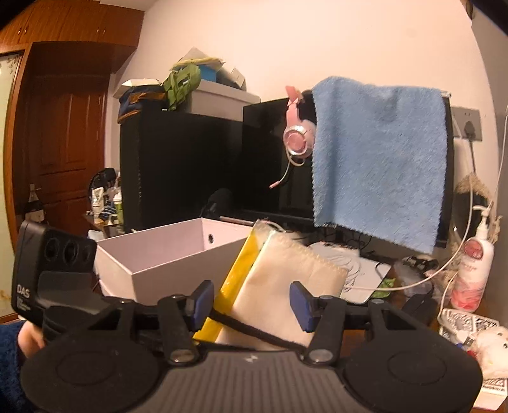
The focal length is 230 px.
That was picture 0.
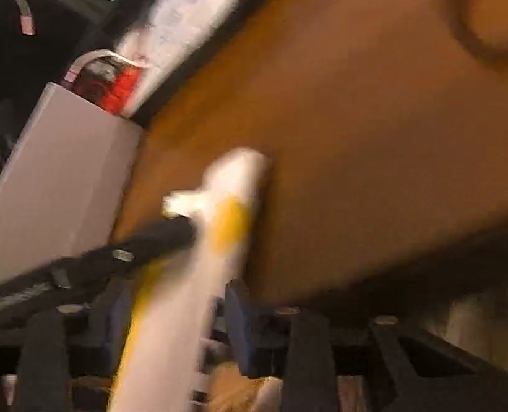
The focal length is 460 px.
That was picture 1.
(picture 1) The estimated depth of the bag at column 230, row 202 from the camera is 22.5 centimeters.
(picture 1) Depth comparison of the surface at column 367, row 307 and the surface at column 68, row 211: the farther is the surface at column 68, row 211.
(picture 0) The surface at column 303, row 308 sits 10.3 centimeters from the camera.
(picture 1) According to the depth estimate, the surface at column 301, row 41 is 27.0 centimeters from the camera.
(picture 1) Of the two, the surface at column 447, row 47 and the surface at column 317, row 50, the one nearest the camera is the surface at column 447, row 47.
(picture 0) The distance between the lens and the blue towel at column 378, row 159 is 45.8 centimeters.
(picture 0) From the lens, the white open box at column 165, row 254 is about 52.3 centimeters away.
